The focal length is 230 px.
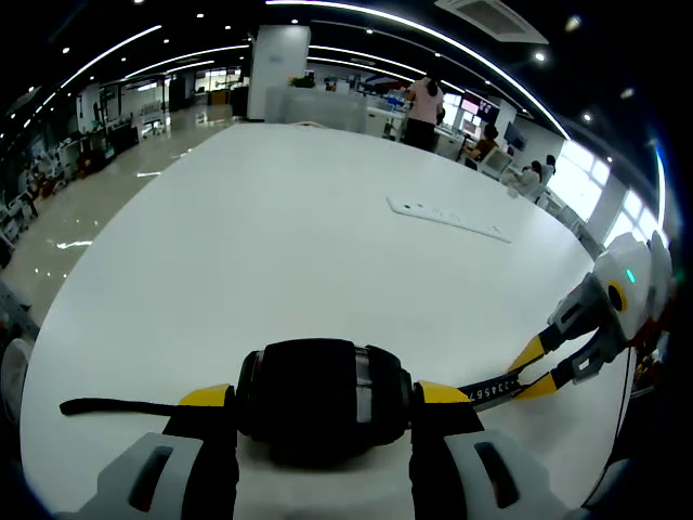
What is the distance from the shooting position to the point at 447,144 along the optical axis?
2.83 metres

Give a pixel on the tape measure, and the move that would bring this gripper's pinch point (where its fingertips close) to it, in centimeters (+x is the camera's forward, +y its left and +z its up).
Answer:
[493,391], offset (2.6, -13.3, -4.1)

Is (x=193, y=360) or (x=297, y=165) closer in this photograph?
(x=193, y=360)

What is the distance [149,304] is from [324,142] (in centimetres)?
57.5

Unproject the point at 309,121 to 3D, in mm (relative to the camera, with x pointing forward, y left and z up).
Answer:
(766, 94, 609)

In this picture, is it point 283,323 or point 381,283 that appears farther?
point 381,283

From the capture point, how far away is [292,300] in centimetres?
19.5

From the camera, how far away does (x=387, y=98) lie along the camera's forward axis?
4.02m

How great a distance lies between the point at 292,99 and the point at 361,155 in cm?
49.8

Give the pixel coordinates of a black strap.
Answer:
(107, 408)

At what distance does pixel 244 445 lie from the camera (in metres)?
0.11

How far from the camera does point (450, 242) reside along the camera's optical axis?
0.31 m

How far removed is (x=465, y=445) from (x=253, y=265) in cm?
21.3

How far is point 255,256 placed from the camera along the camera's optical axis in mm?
223

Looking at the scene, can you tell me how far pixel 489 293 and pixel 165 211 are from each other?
456 mm

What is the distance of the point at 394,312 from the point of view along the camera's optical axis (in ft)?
0.67

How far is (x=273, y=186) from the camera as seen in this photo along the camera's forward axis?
12.97 inches

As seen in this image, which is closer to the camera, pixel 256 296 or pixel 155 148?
pixel 256 296

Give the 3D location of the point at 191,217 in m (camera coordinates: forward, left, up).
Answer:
(0.251, 0.183, 0.075)
